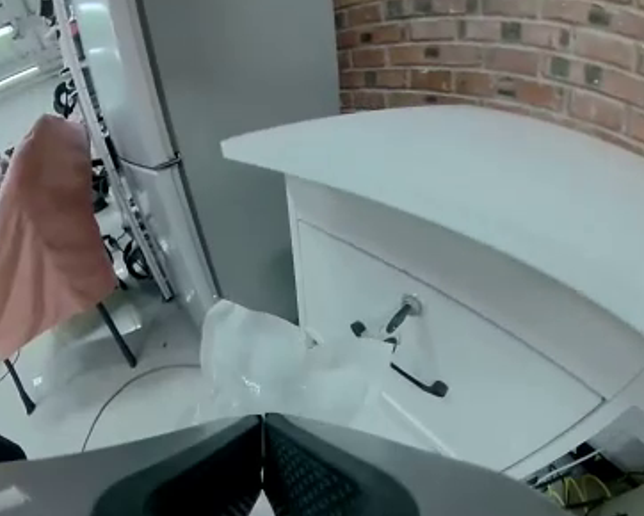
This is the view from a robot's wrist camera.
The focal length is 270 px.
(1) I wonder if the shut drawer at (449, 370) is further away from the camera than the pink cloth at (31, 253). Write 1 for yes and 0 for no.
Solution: 0
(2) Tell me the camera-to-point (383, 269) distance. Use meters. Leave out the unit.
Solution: 0.231
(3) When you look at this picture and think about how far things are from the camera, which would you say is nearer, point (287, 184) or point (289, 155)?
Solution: point (289, 155)
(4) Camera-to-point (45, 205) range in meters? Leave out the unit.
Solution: 0.481
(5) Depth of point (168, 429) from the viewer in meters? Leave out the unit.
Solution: 0.651
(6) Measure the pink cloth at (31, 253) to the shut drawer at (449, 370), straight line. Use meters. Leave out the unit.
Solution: 0.943
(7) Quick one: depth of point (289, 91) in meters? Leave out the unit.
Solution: 0.602
